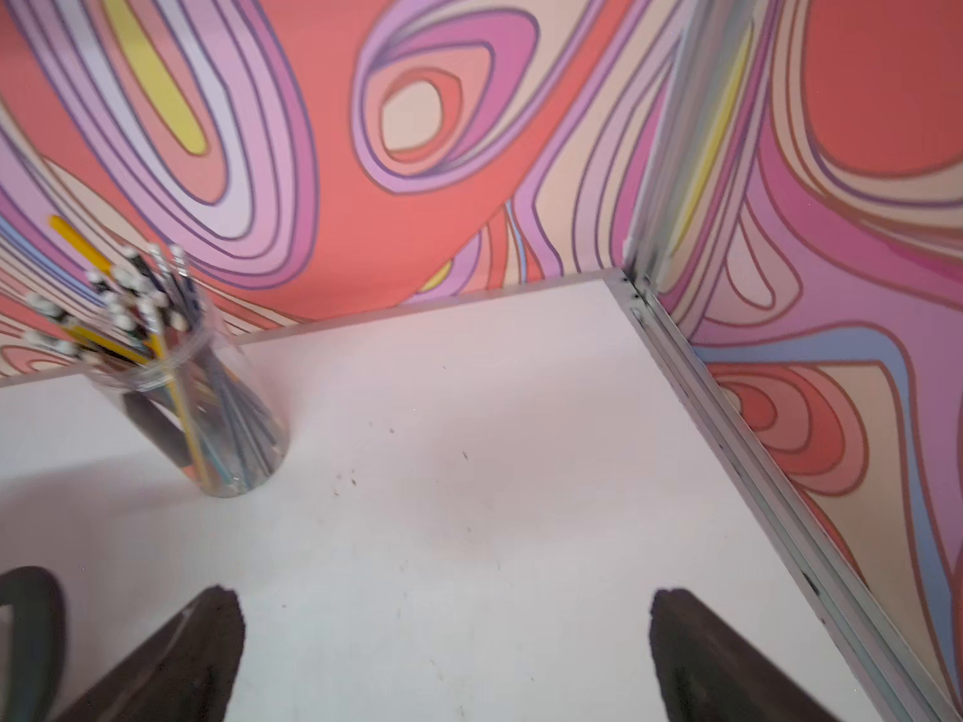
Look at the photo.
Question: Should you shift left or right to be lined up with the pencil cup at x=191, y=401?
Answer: left

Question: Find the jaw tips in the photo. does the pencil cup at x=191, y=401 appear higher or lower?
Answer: higher

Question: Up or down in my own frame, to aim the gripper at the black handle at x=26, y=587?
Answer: down

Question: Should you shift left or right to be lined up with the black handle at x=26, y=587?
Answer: left

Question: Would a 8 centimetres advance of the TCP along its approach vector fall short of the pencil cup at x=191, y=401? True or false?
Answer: true

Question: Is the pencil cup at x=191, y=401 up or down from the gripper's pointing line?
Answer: down

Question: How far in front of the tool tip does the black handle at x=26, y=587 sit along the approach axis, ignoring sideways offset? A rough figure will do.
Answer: 7 centimetres

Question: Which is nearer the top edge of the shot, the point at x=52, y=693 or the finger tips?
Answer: the finger tips

